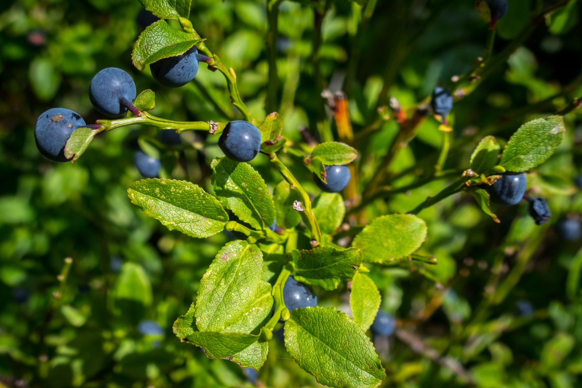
How broad is the green leaf located at column 180, row 206? Give it in mm. Number only. Answer: 8
Quick one: depth of the blueberry located at column 56, row 131? Give it in mm. Number only. Answer: 87
How long is the green leaf located at column 180, row 206 at its longest point? Give it in mm. Number only. Answer: 16
